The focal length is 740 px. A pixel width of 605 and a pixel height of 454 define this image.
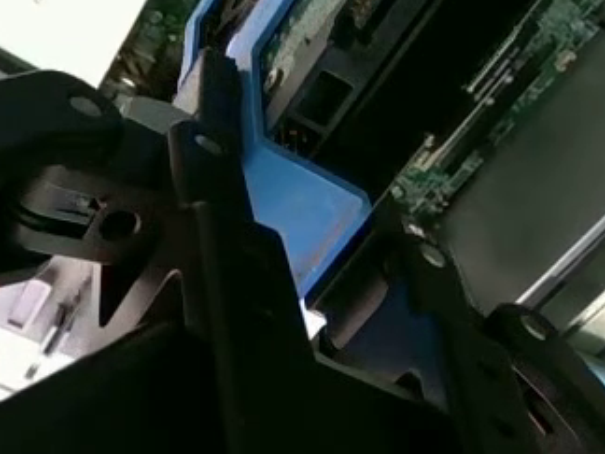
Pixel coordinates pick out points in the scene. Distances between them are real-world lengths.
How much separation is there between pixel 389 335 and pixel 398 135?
41 mm

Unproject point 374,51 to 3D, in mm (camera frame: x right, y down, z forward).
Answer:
(13, -31, 132)

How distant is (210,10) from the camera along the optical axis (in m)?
0.23

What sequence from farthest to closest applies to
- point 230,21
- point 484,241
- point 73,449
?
point 484,241
point 230,21
point 73,449

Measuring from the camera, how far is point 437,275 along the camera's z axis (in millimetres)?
124

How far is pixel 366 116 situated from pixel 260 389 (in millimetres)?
75

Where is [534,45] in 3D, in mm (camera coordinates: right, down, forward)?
(144, -113, 470)

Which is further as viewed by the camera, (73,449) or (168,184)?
(168,184)

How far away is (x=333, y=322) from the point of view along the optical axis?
0.13 m

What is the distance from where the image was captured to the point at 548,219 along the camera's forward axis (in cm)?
41.0

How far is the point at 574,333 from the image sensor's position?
627 mm

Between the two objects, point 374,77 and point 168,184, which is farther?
point 374,77

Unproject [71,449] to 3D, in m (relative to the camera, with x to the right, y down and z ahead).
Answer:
(-0.021, 0.020, 0.065)

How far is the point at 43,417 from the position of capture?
0.07 meters

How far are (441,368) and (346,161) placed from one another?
5.4 cm

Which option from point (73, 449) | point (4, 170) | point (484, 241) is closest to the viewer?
point (73, 449)

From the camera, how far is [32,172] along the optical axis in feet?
0.31

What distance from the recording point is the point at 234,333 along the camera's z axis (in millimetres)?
78

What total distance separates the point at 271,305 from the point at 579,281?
32.3cm

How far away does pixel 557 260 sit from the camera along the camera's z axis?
14.85 inches

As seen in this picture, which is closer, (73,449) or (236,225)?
(73,449)

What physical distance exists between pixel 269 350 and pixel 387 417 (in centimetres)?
1.8

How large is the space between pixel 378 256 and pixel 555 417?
0.123 feet
